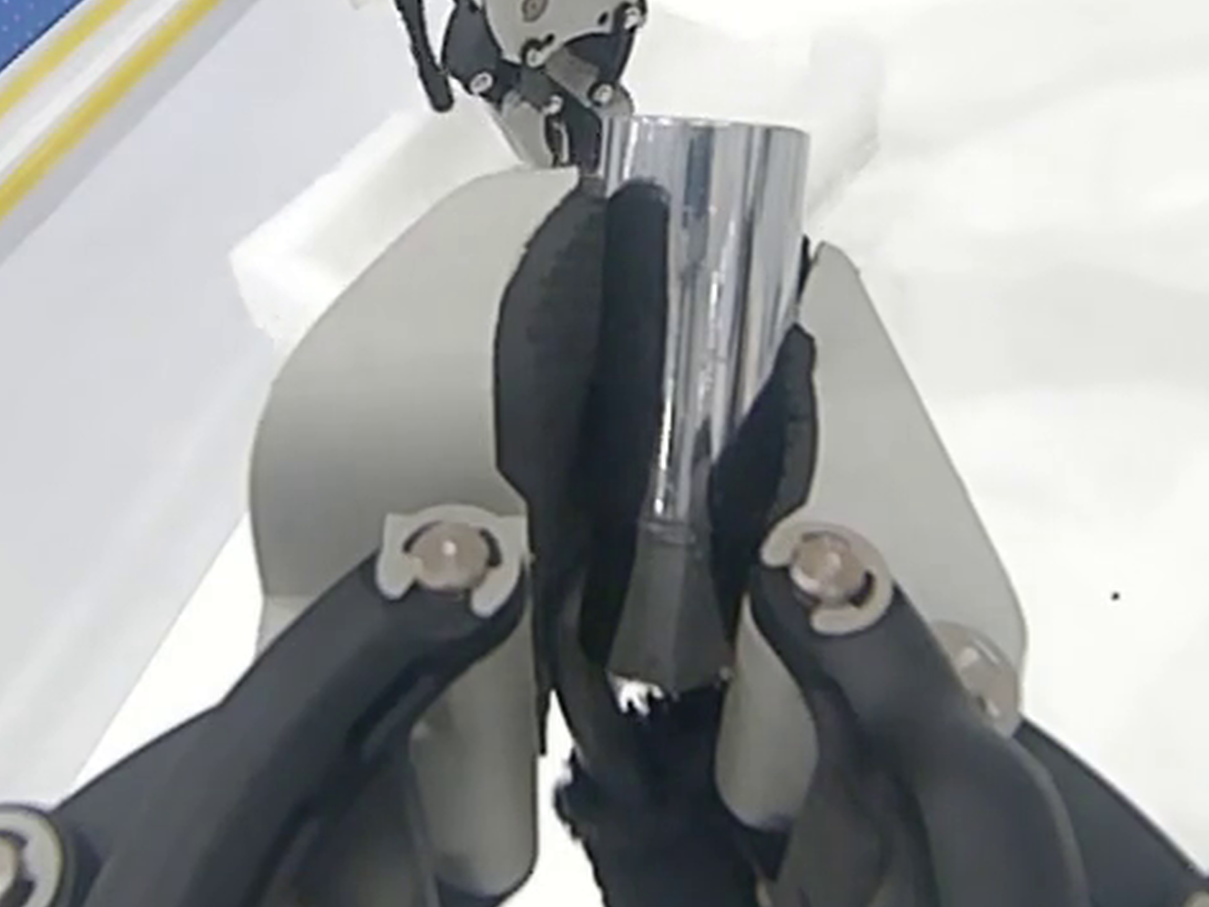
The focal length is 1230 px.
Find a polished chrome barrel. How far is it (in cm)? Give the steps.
Pixel: (715, 196)
Edges: (663, 689), (706, 122)
Span in the image = sqrt((706 - 663)^2 + (689 - 122)^2) = 569 px
Physical span ≈ 4.8 cm
Distance = focal length * physical span / span in the image = 1230 * 4.8 / 569 = 10.4 cm
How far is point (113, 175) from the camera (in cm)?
215.7
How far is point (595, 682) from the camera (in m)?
0.106
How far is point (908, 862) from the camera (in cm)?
7.2
